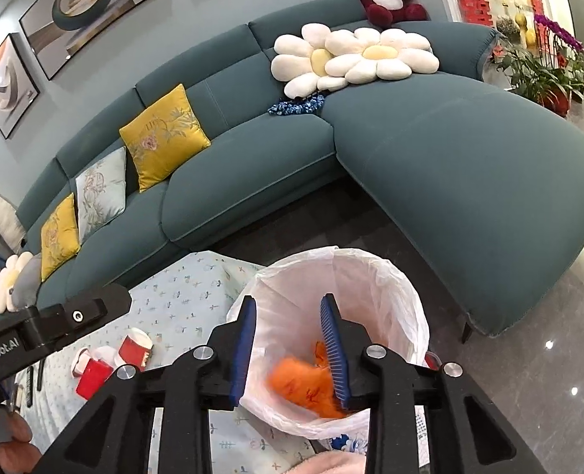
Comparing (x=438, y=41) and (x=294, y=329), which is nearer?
(x=294, y=329)

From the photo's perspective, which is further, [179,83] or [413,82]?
[179,83]

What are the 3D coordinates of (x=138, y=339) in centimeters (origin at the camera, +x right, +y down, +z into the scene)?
(-26.6, 17.8, 37.1)

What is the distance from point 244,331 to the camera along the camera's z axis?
0.297 feet

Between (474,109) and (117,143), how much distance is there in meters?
1.638

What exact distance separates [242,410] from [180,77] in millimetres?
1463

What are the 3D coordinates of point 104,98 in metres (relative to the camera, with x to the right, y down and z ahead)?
(-1.116, -0.840, 1.087)

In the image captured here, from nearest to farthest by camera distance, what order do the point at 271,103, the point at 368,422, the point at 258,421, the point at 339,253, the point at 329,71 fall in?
1. the point at 368,422
2. the point at 258,421
3. the point at 339,253
4. the point at 329,71
5. the point at 271,103

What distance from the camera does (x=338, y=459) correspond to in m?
0.270

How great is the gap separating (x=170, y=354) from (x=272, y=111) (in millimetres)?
1014

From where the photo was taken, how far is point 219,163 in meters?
0.910

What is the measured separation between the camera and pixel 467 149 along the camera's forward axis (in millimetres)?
466

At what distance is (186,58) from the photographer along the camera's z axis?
3.516 feet

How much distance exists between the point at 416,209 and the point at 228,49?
50.29 inches

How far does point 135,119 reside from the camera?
1072mm

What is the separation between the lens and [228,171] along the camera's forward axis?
2.850 ft

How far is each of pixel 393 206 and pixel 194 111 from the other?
42.41 inches

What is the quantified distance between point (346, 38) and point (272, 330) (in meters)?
1.316

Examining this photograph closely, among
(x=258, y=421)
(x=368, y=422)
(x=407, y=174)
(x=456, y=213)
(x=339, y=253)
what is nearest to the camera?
(x=368, y=422)

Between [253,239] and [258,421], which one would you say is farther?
[253,239]

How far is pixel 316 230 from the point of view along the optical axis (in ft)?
3.580

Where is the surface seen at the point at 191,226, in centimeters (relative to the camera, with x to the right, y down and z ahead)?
(-35.5, -3.7, 86.8)

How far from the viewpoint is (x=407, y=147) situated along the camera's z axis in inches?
22.01
